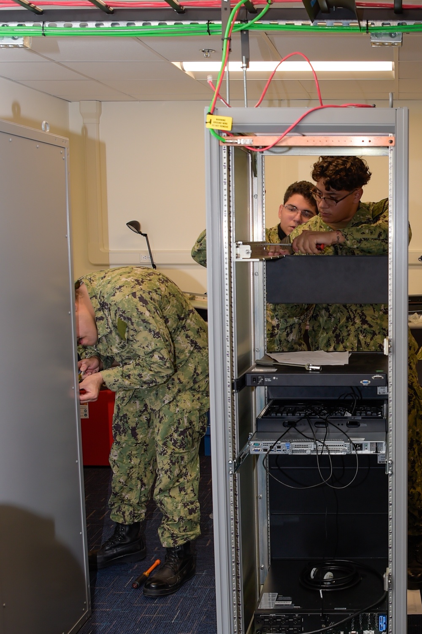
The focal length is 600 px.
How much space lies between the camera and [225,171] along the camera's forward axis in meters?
1.61

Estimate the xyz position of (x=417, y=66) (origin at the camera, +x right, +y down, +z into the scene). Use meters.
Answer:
(1.33, -1.62, 3.86)

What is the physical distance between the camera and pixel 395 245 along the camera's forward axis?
161 centimetres

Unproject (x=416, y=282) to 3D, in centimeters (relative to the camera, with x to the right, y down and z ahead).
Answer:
(163, -27, 476)

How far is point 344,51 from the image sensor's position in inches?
139

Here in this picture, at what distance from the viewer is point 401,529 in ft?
5.44

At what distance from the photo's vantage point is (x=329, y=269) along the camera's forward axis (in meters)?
1.85

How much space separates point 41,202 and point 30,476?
2.82ft

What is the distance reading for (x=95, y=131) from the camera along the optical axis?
4.91 meters

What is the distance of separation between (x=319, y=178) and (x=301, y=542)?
133 cm

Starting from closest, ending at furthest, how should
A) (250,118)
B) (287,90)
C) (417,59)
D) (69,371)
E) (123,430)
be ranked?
(250,118) < (69,371) < (123,430) < (417,59) < (287,90)

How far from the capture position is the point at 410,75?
13.5ft

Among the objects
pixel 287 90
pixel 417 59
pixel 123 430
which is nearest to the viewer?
pixel 123 430

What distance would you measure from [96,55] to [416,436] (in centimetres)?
278

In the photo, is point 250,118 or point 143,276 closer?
point 250,118

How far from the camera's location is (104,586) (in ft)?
8.09

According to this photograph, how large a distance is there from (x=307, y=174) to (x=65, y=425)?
3.37 metres

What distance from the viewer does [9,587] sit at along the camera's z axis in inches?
69.1

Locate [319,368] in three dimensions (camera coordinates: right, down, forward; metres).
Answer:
(0.31, 0.15, 1.73)

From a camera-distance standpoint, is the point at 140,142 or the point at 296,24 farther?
the point at 140,142

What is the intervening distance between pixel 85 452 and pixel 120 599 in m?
1.63

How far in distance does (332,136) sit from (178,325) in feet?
3.47
